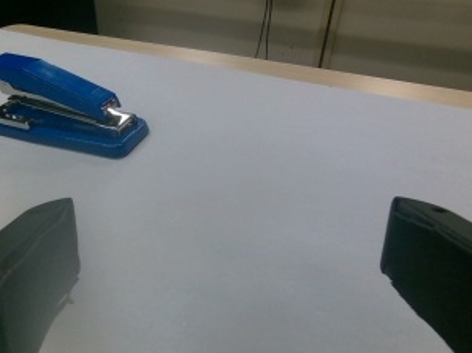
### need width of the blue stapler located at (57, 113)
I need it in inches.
2.3 in, roughly.

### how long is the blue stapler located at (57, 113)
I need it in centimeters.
12.5 cm end to end.

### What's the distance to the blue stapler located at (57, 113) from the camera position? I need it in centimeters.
I'd say 27.5 cm.

